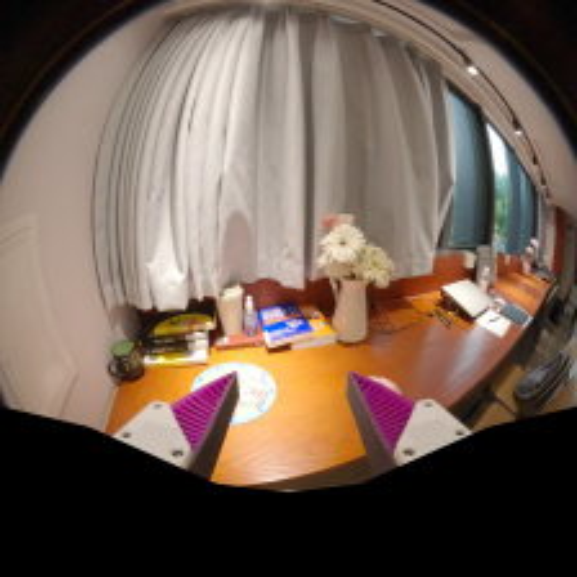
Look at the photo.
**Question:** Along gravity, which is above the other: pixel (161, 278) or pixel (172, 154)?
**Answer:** pixel (172, 154)

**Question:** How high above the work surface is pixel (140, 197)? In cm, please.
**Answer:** 48.0 centimeters

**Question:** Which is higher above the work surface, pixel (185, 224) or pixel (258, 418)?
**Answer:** pixel (185, 224)

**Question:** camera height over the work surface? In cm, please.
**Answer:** 43.3 centimeters

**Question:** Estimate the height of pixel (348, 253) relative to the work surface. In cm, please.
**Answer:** 30.5 centimeters

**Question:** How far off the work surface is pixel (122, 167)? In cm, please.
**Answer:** 58.1 centimeters

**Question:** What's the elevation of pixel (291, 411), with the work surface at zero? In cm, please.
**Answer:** 0.0 centimeters

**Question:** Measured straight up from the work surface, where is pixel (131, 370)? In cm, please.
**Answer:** 4.2 centimeters

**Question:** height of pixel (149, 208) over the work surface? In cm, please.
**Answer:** 44.7 centimeters

